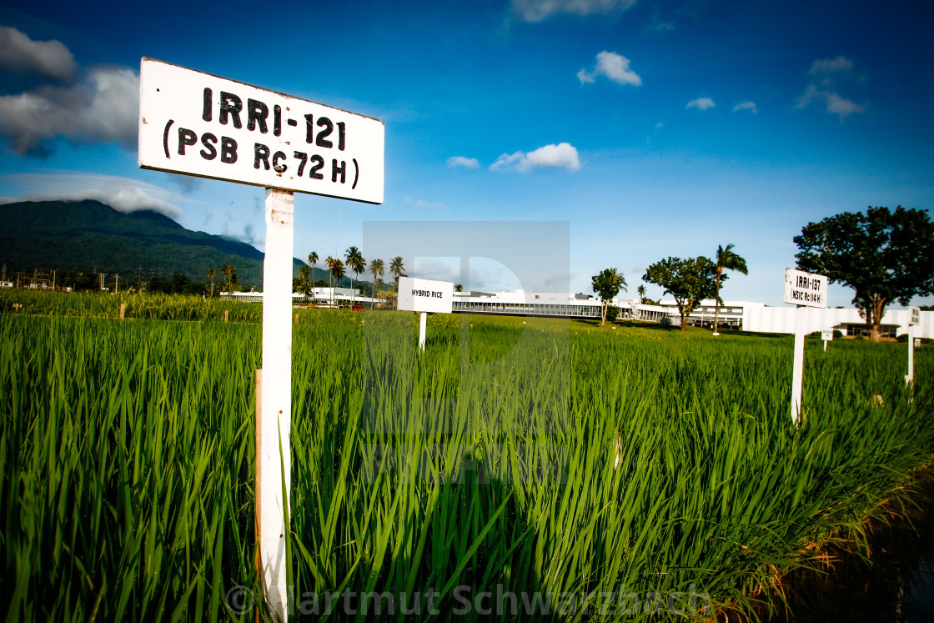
nearer to lens (the white wooden post seen at column 798, row 365 / the spot at column 334, row 162) - the spot at column 334, row 162
distance from camera to the white sign stake seen at column 801, row 298 - 4.2 m
camera depth of the spot at column 308, row 496 - 2.1 m
estimated 3D distance, the white sign stake seen at column 801, row 298 to the white wooden post seen at column 798, row 365 - 0.6 m
the spot at column 167, row 137/the spot at column 360, row 159 closer to camera - the spot at column 167, row 137
Euclidean distance the spot at column 167, row 137 to the spot at column 334, row 162 - 0.6 m
the spot at column 360, row 159 ↔ the spot at column 308, row 496 distance - 1.5 m
